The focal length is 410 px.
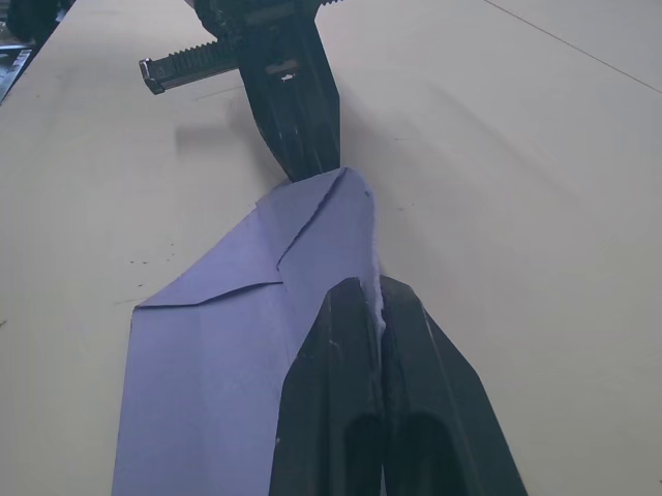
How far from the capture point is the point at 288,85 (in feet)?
0.54

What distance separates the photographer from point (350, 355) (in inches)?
2.61

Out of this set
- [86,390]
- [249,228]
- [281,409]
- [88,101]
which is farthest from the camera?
[88,101]

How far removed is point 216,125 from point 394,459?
0.20m

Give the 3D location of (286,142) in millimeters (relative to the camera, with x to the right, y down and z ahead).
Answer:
(-18, -41, 164)

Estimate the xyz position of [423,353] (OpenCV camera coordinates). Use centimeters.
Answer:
(1.5, 1.8, 6.7)

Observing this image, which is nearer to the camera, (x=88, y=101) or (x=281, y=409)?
(x=281, y=409)

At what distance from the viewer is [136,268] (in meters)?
0.15

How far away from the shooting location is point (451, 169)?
201 mm

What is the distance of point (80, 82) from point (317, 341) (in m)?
0.27

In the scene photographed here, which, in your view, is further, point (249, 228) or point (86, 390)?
point (249, 228)

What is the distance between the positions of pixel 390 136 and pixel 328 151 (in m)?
0.06

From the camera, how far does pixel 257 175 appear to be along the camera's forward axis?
0.19m

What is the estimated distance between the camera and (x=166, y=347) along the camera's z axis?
0.417 feet

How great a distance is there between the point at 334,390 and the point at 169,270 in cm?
11.0

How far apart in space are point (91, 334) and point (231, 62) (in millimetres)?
130

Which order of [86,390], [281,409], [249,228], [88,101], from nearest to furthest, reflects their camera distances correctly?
[281,409]
[86,390]
[249,228]
[88,101]

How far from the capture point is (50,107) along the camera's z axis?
23.1 cm

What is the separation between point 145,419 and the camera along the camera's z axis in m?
0.11

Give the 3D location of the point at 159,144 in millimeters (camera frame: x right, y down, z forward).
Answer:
(-88, -52, 208)

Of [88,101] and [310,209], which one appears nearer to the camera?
[310,209]

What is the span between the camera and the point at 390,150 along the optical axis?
0.688ft

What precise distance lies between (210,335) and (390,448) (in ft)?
0.27
